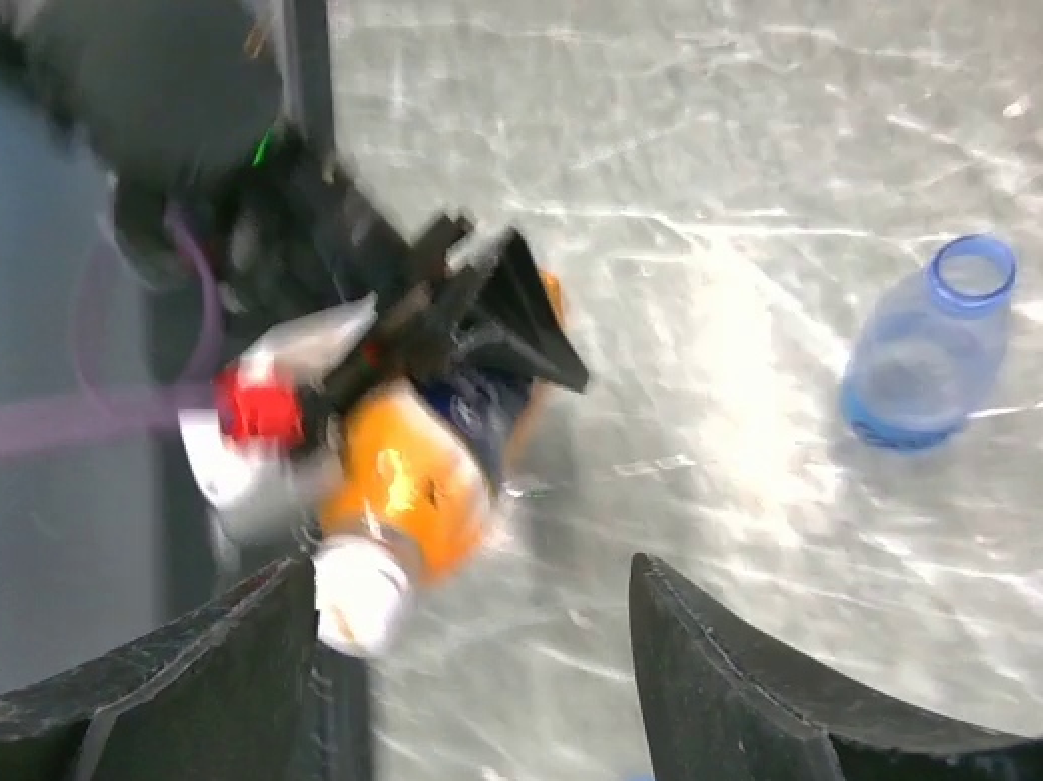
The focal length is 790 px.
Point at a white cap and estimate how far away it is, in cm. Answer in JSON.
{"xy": [365, 585], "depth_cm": 23.6}
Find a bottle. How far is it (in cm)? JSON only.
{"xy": [929, 351], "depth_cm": 33.5}
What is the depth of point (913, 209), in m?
0.467
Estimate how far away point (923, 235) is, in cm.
46.2
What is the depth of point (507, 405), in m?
0.315
